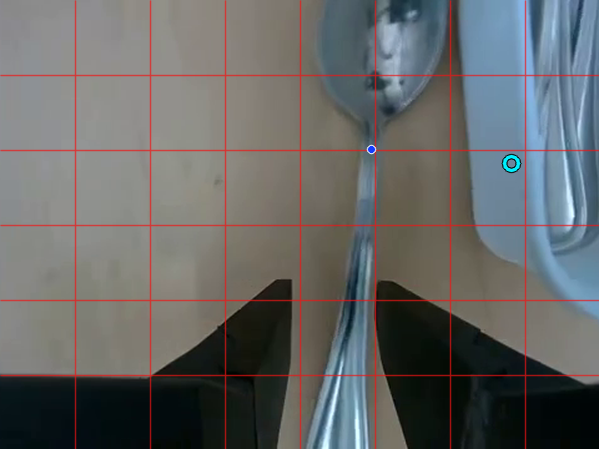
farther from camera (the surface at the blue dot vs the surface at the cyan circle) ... The surface at the blue dot.
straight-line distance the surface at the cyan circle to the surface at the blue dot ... 1.8 in.
